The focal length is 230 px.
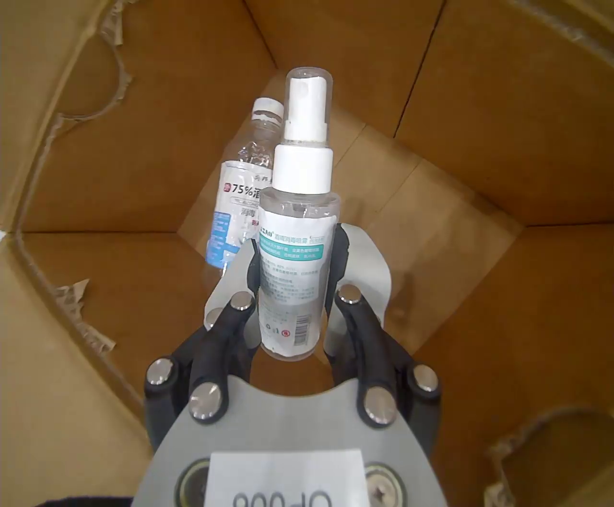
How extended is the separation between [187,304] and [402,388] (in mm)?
179

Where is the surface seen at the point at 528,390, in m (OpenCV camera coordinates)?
(0.114, 0.071, 0.102)

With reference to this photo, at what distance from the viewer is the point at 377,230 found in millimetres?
220

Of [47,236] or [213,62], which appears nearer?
[47,236]

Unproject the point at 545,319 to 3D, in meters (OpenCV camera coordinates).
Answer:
(0.139, 0.041, 0.118)

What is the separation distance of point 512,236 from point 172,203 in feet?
1.074

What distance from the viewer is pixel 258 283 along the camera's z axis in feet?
0.382

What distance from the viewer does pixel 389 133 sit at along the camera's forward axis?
0.200m

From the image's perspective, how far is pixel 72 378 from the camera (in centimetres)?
11.2

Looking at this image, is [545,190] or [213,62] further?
[213,62]

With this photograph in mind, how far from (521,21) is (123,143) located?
8.98 inches

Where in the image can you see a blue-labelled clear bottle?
[237,206]

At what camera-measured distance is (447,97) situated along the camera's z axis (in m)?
0.118

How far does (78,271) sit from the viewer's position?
0.492 feet

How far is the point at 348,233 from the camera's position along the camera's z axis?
112 mm

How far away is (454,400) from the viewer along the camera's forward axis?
14.1 cm

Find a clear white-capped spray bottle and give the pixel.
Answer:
(299, 211)

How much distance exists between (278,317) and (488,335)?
0.479ft
